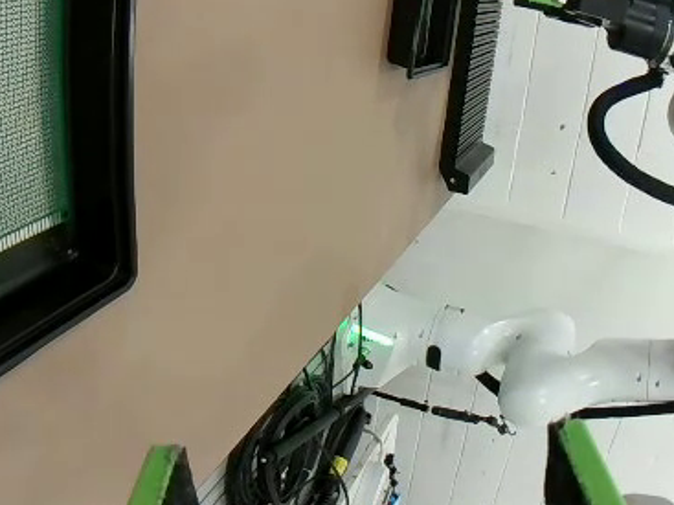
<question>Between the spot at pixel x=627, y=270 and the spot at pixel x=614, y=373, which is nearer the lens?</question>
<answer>The spot at pixel x=614, y=373.</answer>
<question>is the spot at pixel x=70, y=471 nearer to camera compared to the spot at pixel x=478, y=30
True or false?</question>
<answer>True.</answer>
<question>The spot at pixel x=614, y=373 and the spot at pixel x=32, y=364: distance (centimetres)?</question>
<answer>86.3 cm.</answer>
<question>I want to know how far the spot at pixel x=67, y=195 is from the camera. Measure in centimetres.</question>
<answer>28.2 cm.</answer>
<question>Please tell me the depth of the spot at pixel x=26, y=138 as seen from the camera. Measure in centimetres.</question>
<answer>25.1 cm.</answer>
